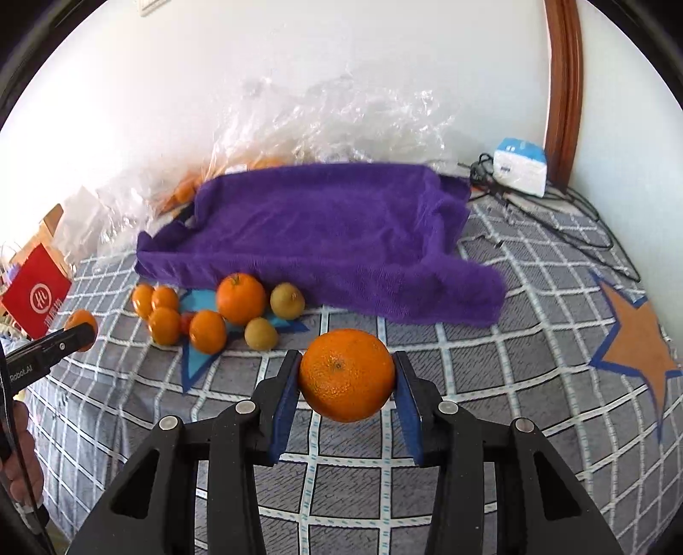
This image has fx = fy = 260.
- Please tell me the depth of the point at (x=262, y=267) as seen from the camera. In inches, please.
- Depth: 8.0 inches.
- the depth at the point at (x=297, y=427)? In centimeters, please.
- About 14.4 centimeters.
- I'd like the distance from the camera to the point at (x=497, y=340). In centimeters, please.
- Around 16.5 centimeters.
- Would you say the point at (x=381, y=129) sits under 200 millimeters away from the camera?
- no
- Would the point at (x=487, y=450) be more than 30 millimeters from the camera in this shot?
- yes
